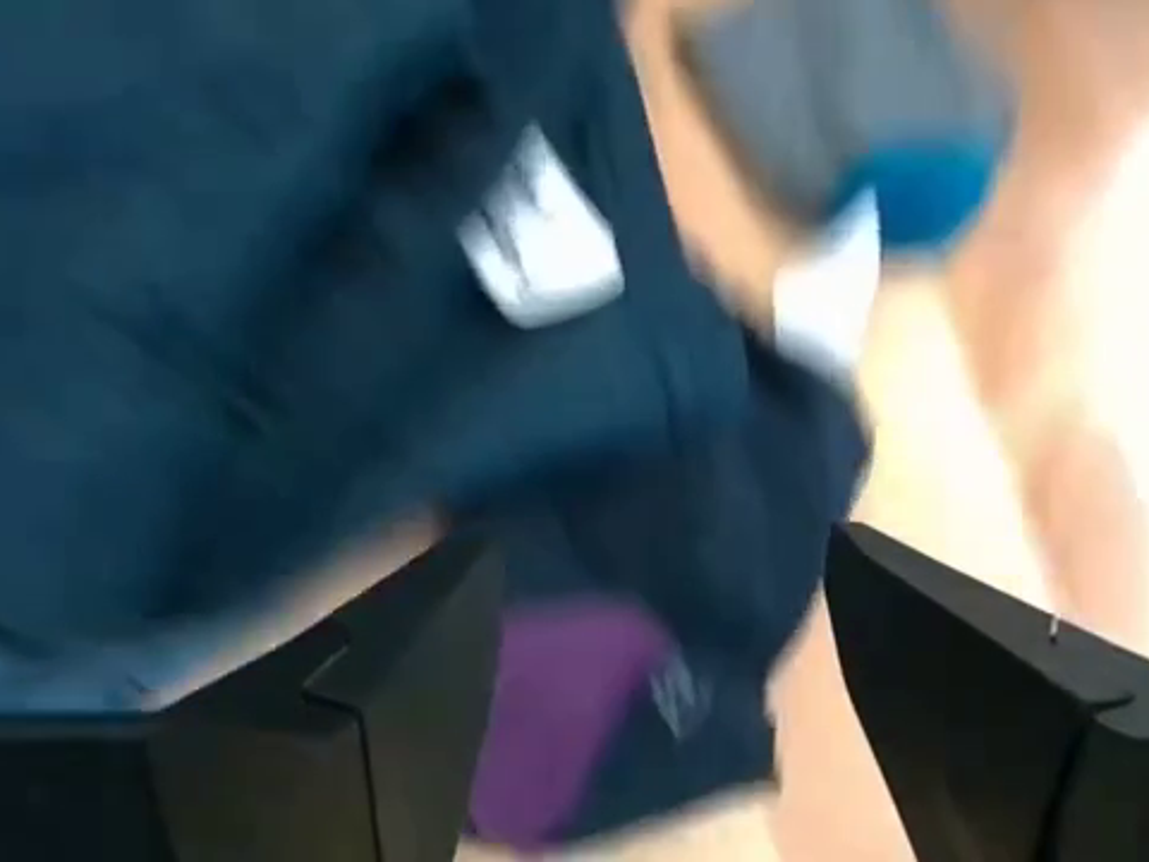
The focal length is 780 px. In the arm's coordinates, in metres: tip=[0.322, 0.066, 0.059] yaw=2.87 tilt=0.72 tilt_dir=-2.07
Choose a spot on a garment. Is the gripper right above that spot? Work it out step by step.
Garment: pixel (858, 99)
Where the gripper would land: (596, 616)
Gap right in the picture ~ 0.081 m
Gap up in the picture ~ 0.156 m
Picture right, in the arm's axes = (cos(yaw), sin(yaw)) = (cos(2.87), sin(2.87)) = (-0.963, 0.268)
Picture up, in the arm's axes = (-sin(yaw), cos(yaw)) = (-0.268, -0.963)
Move = gap right * picture right + gap up * picture up = 0.081 * (-0.963, 0.268) + 0.156 * (-0.268, -0.963) = (-0.120, -0.129) m
Goal = tip + move = (0.322, 0.066) + (-0.120, -0.129) = (0.202, -0.063) m
Distance to move = sqrt((-0.120)**2 + (-0.129)**2) = 0.176 m
Lined up (within 0.02 m)? 0.176 >= 0.02, so no
